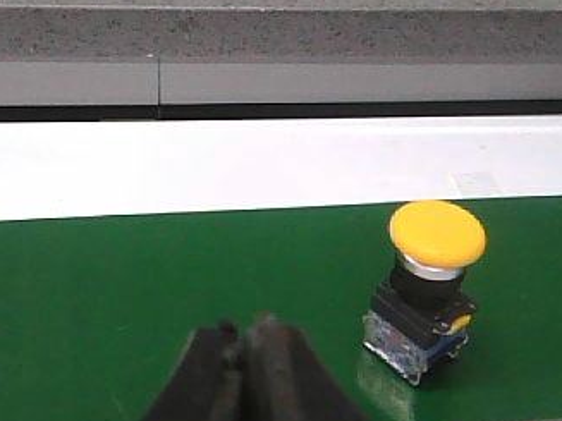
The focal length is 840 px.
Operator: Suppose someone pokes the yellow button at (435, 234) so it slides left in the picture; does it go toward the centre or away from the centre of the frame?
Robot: toward the centre
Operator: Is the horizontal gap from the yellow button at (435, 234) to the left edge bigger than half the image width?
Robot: yes
